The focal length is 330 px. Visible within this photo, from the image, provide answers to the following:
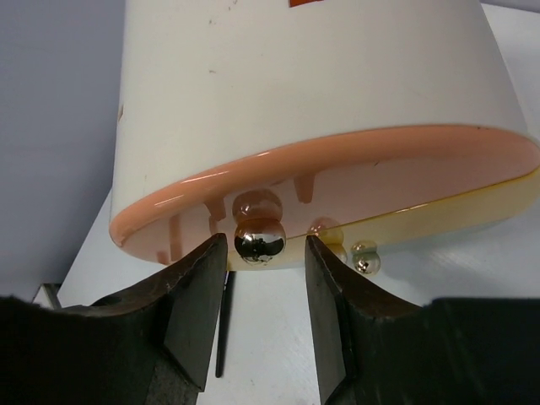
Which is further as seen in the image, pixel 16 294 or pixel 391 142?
pixel 16 294

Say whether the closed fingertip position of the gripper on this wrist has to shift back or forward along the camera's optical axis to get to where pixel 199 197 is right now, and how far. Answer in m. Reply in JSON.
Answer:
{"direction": "back", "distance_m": 0.036}

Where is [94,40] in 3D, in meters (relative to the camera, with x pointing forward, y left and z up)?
(0.518, 0.290, 0.252)

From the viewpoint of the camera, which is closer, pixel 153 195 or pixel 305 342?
pixel 153 195

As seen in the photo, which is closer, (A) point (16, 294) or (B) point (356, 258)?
(B) point (356, 258)

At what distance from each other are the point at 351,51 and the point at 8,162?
62.1 cm

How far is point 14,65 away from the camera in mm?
470

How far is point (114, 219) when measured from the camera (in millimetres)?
137

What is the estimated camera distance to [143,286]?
0.09m

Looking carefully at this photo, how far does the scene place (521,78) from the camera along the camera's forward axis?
0.28 meters

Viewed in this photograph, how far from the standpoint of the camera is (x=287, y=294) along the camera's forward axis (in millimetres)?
367

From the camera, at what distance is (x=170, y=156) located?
118mm

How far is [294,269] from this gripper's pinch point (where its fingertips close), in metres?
0.23

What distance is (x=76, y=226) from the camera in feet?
2.16

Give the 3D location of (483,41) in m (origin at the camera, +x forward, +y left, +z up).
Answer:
(0.121, -0.076, 0.059)

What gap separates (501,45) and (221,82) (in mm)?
306

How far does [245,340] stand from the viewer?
38.5cm

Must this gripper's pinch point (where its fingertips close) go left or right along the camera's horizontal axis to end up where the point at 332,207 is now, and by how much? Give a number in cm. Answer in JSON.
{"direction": "right", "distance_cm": 2.8}

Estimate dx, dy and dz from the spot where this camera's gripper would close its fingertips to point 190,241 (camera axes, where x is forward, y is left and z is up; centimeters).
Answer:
(1.4, 3.7, -0.1)

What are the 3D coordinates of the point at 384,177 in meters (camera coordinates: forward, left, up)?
(0.112, -0.036, 0.008)

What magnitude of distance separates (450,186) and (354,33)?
0.07m

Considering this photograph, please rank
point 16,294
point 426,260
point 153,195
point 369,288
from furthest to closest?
point 16,294 > point 426,260 > point 153,195 > point 369,288

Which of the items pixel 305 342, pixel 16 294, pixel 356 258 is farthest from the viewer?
pixel 16 294

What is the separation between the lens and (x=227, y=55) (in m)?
0.12

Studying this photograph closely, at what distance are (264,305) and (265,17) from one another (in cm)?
32.4

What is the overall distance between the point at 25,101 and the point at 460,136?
0.61 metres

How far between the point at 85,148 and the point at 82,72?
132mm
